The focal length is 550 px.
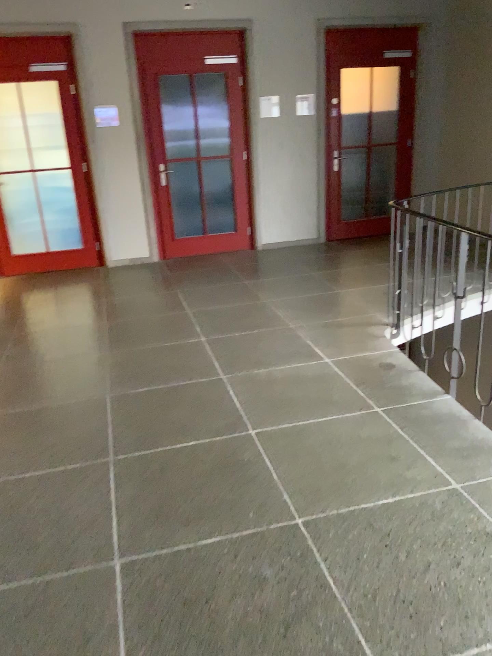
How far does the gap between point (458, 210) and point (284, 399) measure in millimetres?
2186

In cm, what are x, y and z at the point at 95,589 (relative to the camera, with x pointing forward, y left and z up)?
(182, 50, -90)

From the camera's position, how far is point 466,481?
2262 mm

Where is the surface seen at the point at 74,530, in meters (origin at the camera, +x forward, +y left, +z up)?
(2.11, 0.66, -0.81)

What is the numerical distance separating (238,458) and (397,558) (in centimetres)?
85

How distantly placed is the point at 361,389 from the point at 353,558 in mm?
1311

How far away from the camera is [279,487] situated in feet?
7.54

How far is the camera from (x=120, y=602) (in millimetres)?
1767

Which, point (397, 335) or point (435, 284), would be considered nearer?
point (397, 335)

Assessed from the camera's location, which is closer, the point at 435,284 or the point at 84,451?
the point at 84,451

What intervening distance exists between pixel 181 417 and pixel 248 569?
112cm

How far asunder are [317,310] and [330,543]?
259 centimetres

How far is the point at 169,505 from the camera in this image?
222 centimetres

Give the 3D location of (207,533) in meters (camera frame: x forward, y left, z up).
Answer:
(2.06, 0.14, -0.80)

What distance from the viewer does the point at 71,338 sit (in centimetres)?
409

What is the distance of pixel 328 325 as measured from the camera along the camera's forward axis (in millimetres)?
4066

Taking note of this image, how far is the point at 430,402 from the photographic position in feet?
9.61

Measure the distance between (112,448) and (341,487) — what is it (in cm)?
110

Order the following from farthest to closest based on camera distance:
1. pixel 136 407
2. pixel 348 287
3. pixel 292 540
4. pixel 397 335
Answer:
pixel 348 287 > pixel 397 335 > pixel 136 407 > pixel 292 540

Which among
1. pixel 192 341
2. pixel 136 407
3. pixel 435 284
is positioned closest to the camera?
pixel 136 407

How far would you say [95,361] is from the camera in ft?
12.0

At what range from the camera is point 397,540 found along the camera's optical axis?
1971 millimetres
